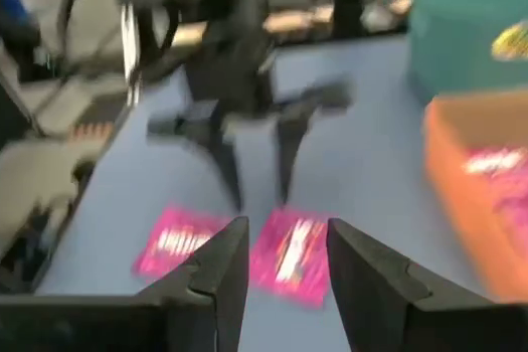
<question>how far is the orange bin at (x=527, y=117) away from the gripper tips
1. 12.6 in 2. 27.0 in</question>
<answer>1.</answer>
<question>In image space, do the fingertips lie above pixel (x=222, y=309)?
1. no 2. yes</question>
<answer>2.</answer>
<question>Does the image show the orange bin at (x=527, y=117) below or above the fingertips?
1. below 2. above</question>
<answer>2.</answer>
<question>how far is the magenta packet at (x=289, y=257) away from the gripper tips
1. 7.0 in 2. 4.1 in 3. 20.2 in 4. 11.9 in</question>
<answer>1.</answer>
